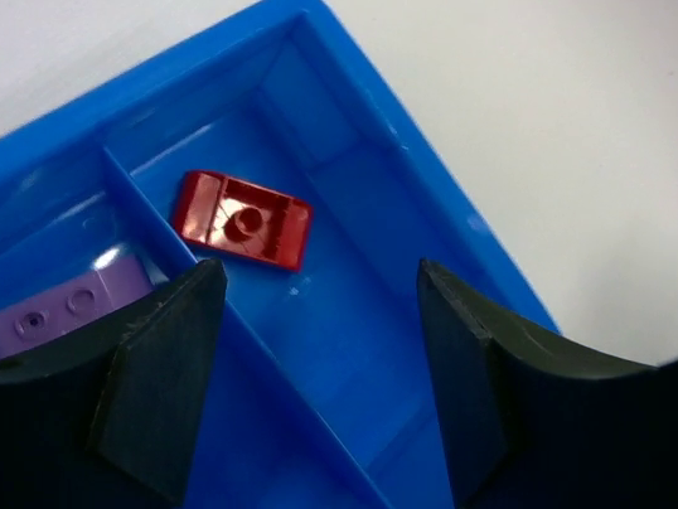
Q: What's the camera depth reading for the blue tray near (320, 422)?
A: 18.1 cm.
